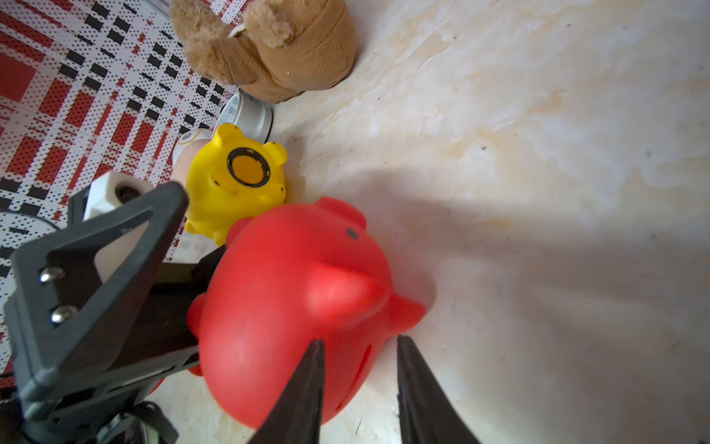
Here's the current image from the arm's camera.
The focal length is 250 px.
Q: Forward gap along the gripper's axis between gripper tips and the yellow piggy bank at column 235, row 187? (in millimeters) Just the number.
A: 170
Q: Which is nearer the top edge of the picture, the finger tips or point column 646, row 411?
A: the finger tips
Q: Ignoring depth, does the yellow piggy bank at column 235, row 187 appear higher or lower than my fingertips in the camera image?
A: higher
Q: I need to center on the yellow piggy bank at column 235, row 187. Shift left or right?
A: left
